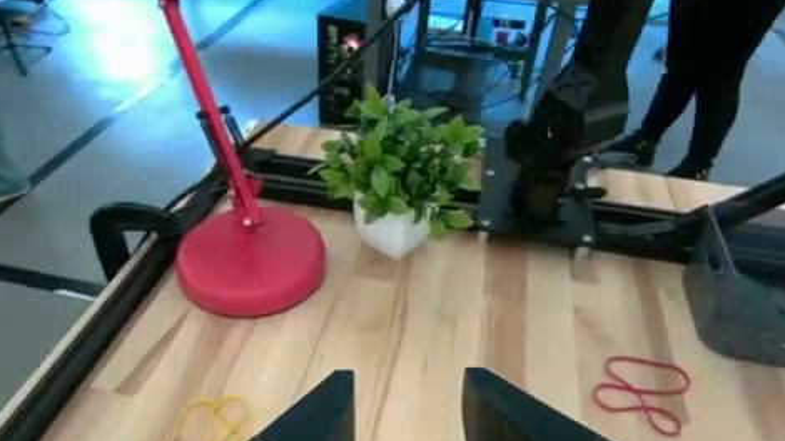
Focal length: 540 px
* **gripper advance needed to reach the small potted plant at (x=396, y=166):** 392 millimeters.
